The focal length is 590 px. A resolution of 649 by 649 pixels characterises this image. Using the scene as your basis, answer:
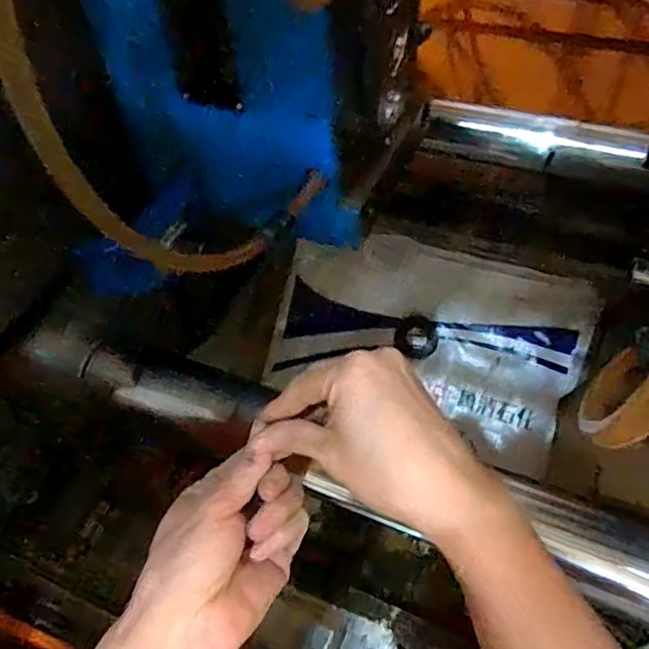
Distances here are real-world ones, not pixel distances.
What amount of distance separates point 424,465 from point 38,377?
1.224 feet

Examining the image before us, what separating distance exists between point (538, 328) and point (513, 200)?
0.703ft

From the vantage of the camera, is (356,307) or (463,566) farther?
(356,307)

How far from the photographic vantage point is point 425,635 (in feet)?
1.689

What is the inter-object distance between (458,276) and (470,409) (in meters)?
0.231

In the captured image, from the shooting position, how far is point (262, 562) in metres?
0.324

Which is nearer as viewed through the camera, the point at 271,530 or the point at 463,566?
the point at 463,566

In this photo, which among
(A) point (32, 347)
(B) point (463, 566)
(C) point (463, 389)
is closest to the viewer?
(B) point (463, 566)

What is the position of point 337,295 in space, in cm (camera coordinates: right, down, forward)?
(2.3, -5.1, 104.7)

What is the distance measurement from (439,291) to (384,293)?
0.095m

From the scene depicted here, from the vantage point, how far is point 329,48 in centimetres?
48.0

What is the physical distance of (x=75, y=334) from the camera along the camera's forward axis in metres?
0.512

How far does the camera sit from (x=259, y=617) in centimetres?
31.0

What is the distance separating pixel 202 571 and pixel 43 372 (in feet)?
0.961

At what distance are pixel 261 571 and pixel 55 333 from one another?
294 millimetres

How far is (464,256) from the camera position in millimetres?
994

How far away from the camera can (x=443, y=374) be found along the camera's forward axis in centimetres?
102.5

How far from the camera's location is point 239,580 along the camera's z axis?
31.2cm

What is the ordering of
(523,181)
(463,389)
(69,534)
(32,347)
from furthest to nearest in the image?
(463,389) → (523,181) → (69,534) → (32,347)

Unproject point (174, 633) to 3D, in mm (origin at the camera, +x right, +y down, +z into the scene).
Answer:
(-72, 148, 281)

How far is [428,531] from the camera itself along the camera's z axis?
27.6cm

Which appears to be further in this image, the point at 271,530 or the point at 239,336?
the point at 239,336

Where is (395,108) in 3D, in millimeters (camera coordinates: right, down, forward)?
(64, -193, 524)
